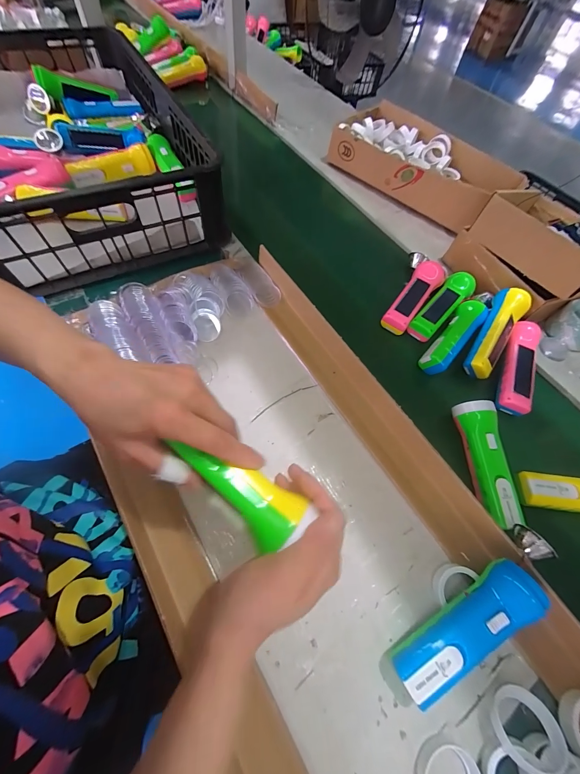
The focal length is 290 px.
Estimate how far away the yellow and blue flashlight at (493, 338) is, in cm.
47.5
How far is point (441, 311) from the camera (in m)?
0.498
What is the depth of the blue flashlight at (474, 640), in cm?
29.0
